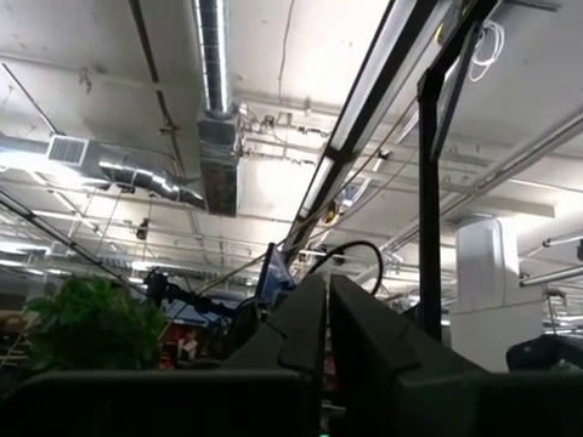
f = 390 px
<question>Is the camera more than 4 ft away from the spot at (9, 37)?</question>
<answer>Yes.</answer>
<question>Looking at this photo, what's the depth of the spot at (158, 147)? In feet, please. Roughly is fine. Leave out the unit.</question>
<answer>11</answer>
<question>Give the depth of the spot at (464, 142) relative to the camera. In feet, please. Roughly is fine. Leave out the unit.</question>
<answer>10</answer>
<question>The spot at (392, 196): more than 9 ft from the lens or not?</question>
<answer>Yes.</answer>
